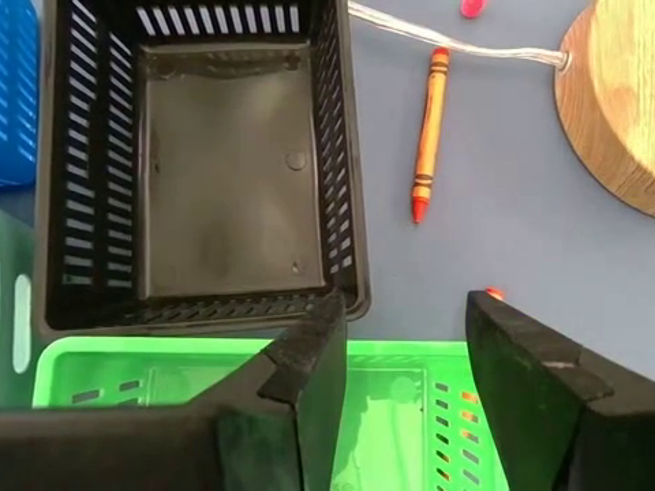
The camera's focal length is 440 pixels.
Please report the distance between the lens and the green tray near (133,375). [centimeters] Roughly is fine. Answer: about 19 cm
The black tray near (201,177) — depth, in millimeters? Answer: about 217 mm
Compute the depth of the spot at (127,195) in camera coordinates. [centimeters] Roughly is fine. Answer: about 21 cm
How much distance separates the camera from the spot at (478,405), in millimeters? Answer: about 157 mm
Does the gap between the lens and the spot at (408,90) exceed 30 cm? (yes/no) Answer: no
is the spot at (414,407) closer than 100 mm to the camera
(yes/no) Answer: no
